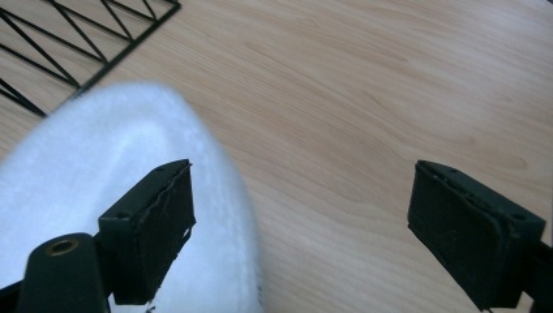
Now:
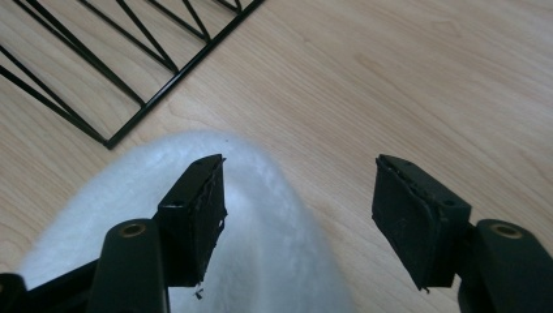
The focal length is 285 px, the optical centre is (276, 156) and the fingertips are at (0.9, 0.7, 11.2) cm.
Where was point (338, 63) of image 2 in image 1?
[232, 49]
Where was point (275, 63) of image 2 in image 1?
[186, 52]
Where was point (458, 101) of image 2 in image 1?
[320, 65]
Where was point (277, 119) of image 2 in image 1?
[188, 88]
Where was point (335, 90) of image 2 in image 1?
[232, 66]
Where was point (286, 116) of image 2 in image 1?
[195, 86]
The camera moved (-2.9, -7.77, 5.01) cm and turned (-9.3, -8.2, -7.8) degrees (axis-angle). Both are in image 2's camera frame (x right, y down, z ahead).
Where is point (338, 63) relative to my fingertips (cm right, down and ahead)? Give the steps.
Match in image 1: (232, 49)
Lens distortion: small
With the camera's turn undone = (232, 49) rotated by (9.3, 8.2, 7.8) degrees = (290, -9)
Disparity in y = -9 − 63 = -72 px
Pixels from centre = -9 − 156 = -165 px
Depth = (focal length × move down − pixels from centre × move ahead) ÷ disparity = (285 × (-7.77) − (-165) × 5.01) ÷ (-72) = (-2214.45 − (-826.65)) ÷ (-72) = -1387.8 ÷ (-72) = 19.3 cm
Right of the camera = (x − centre x) × depth ÷ focal length = (338 − 276) × 19.3 ÷ 285 = 4.2 cm
Down from the camera = (y − centre y) × depth ÷ focal length = (63 − 156) × 19.3 ÷ 285 = -6.3 cm
From the fingertips = (right, down, depth) − fingertips = (4.2, -6.3, 19.3) − (0.9, 0.7, 11.2) = (3.3, -7.0, 8.1) cm
Is that point where the fingertips would close? no
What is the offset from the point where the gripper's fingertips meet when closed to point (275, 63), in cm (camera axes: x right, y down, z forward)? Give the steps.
Match in image 1: (186, 52)
Lens distortion: small
With the camera's turn undone = (186, 52) rotated by (9.3, 8.2, 7.8) degrees = (243, -9)
Disparity in y = -9 − 63 = -72 px
Pixels from centre = -9 − 156 = -165 px
Depth = (focal length × move down − pixels from centre × move ahead) ÷ disparity = (285 × (-7.77) − (-165) × 5.01) ÷ (-72) = (-2214.45 − (-826.65)) ÷ (-72) = -1387.8 ÷ (-72) = 19.3 cm
Right of the camera = (x − centre x) × depth ÷ focal length = (275 − 276) × 19.3 ÷ 285 = -0.1 cm
Down from the camera = (y − centre y) × depth ÷ focal length = (63 − 156) × 19.3 ÷ 285 = -6.3 cm
From the fingertips = (right, down, depth) − fingertips = (-0.1, -6.3, 19.3) − (0.9, 0.7, 11.2) = (-1.0, -7.0, 8.1) cm
Is that point where the fingertips would close? no
